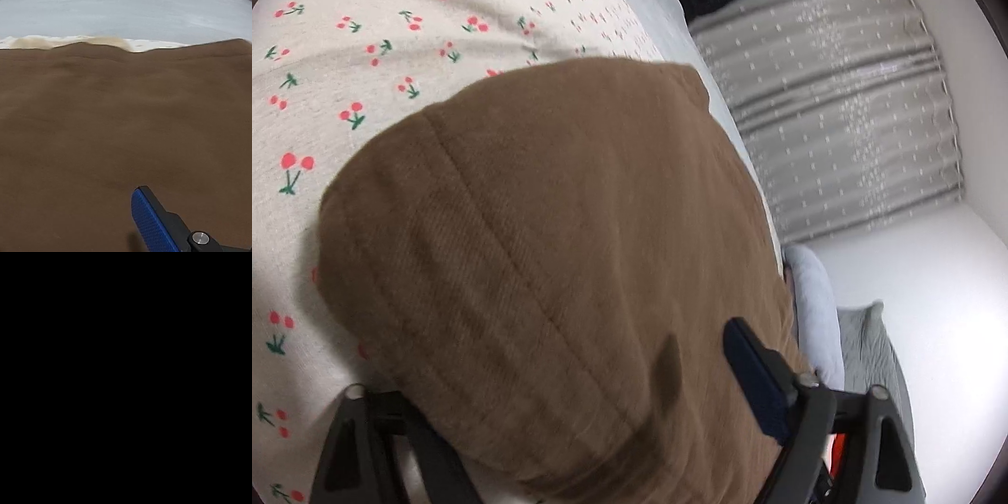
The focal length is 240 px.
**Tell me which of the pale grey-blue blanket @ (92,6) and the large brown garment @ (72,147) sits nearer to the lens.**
The large brown garment.

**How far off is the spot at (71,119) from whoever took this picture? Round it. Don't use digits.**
Twenty-two centimetres.

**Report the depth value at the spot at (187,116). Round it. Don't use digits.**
Twenty-three centimetres.

